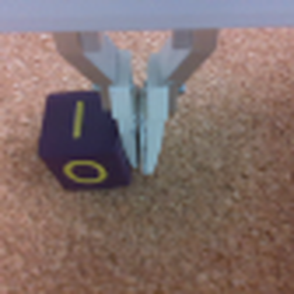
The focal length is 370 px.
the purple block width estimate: 3.4 centimeters
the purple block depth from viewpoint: 15.4 centimeters
